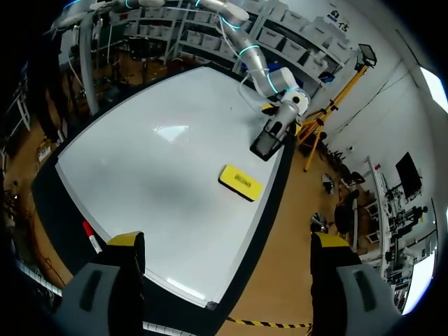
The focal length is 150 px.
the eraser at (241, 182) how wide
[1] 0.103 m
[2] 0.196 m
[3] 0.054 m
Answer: 3
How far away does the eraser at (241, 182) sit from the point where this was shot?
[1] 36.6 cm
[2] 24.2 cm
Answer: 1
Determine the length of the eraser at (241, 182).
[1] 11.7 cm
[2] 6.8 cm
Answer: 1
